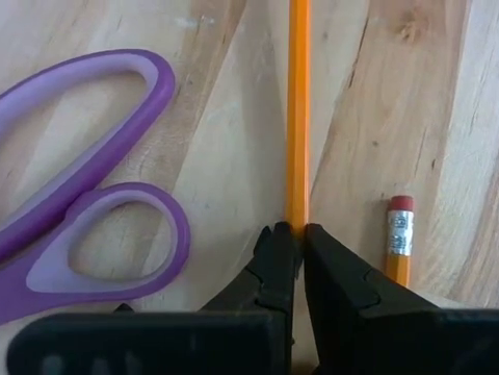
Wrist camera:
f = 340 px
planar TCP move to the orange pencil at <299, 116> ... 0.0 inches left / 1.5 inches up.
